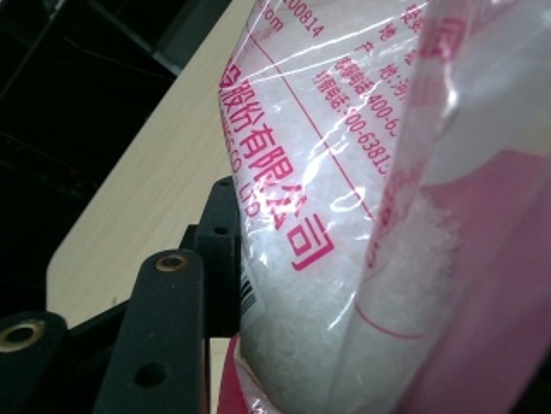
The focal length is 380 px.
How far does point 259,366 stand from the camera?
7.7cm

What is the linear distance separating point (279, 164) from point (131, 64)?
1681mm

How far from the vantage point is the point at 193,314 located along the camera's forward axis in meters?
0.060

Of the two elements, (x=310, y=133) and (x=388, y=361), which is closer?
(x=388, y=361)

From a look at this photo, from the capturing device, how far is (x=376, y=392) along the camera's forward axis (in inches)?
2.55

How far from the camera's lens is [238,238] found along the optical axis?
0.085m

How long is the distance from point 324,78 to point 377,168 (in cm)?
2.8

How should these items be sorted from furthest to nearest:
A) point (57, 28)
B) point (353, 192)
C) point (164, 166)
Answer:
1. point (57, 28)
2. point (164, 166)
3. point (353, 192)

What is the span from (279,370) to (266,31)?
0.268 ft

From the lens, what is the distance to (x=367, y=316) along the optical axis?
0.214 feet

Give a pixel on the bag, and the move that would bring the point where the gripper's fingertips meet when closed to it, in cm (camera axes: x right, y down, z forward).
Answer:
(360, 214), offset (0.7, 0.0, -3.8)

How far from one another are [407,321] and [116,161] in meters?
1.863

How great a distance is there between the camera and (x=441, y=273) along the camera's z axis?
0.207 ft

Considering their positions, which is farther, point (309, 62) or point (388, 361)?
point (309, 62)

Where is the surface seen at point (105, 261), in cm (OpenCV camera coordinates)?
(-17.6, 5.6, 38.7)

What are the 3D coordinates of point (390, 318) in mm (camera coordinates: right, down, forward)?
(20, 19, 64)

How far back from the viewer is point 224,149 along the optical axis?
1.061 ft

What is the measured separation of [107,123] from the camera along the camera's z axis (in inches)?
61.60
